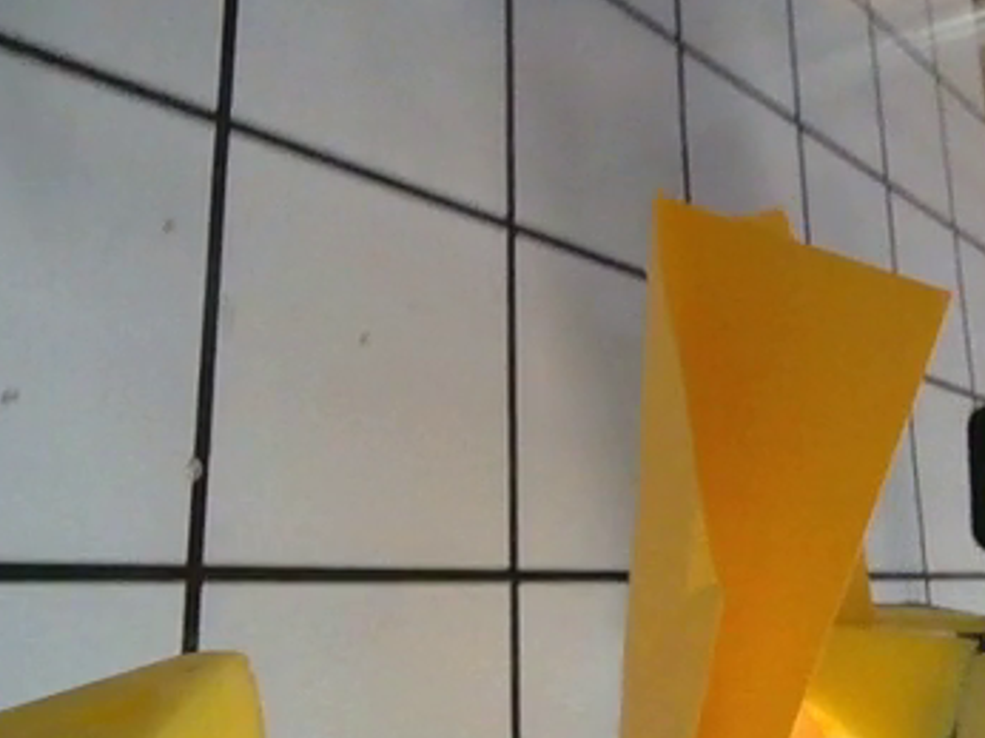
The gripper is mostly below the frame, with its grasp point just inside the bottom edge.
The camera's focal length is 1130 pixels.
[INFO] the paper seen at (752, 517) distance from fingertips: 131 millimeters.
